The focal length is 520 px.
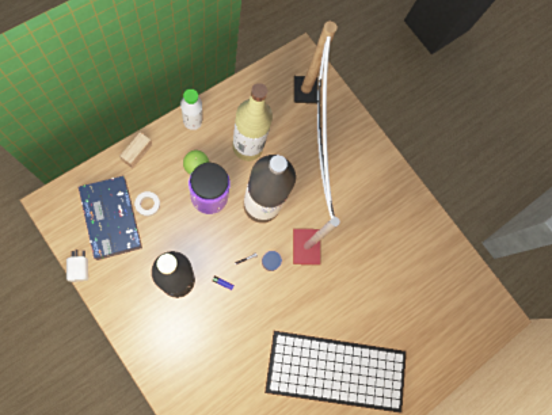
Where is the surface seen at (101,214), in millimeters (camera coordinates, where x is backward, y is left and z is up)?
(-1124, 380, -16)

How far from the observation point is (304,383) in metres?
1.116

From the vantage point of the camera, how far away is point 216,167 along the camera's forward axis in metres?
1.078

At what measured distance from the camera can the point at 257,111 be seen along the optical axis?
3.306 ft

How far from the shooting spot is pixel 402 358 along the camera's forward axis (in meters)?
1.153

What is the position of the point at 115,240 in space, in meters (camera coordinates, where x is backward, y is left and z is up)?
(-1.115, 0.345, -0.071)

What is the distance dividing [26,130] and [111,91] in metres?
0.272

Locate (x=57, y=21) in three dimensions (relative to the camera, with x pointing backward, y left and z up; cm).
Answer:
(-116.6, 49.8, 42.5)

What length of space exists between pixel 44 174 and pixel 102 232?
2.660ft

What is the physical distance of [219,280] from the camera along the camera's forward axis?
114.7cm

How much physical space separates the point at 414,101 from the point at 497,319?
1.365 metres

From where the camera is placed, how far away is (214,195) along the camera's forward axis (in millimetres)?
1063

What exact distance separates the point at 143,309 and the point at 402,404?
598 mm

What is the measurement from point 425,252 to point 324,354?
34.2cm

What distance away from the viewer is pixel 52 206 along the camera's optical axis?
1.153 metres

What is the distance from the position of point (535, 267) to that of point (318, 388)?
1.524 meters

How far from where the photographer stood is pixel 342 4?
7.960 feet

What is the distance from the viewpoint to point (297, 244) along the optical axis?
1.186m
